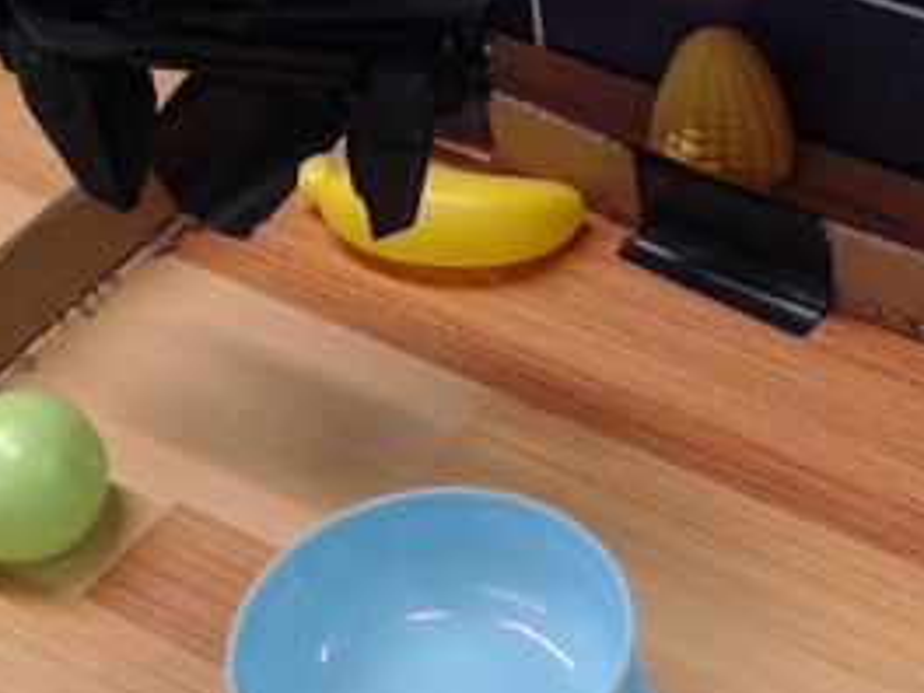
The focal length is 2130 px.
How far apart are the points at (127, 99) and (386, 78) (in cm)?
6.8
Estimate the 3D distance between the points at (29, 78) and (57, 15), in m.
0.013
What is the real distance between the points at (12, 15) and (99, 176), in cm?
4.1
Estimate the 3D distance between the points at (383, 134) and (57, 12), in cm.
6.4
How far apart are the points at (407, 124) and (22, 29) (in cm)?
7.3
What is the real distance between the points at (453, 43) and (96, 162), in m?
0.079
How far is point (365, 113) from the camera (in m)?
0.409
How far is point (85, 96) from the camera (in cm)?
40.9
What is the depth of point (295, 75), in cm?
41.5
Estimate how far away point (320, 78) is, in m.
0.416
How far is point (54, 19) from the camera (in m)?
0.403
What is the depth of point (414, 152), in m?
0.419
